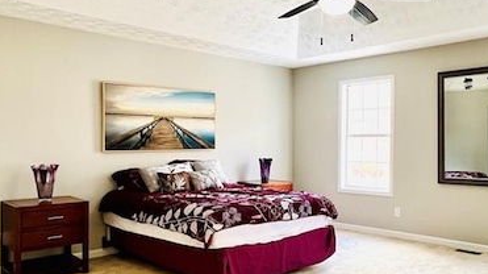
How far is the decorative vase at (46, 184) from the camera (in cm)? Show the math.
Opposite edges: (44, 163), (44, 201)
True size ~ 34.3 cm
Apparent size = 201 - 163 = 38 px
Focal length ~ 450 px
Depth = focal length * true size / apparent size = 450 * 34.3 / 38 = 406.2 cm
